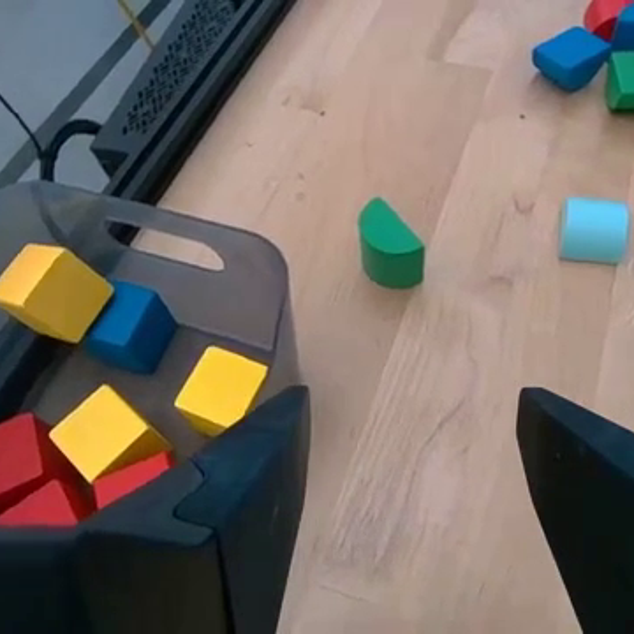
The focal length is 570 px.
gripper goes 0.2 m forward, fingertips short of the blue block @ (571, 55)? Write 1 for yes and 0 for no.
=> 1
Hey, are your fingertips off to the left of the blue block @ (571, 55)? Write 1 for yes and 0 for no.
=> 1
